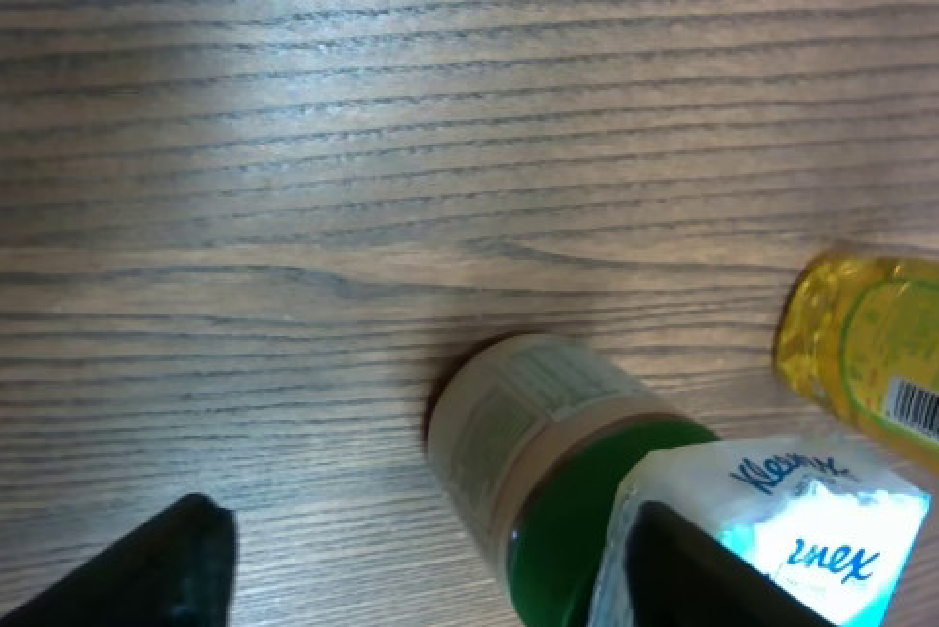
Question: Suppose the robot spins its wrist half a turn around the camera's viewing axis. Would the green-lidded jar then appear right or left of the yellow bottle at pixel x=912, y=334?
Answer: Right

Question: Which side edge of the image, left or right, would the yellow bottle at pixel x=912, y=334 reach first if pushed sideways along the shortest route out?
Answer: Right

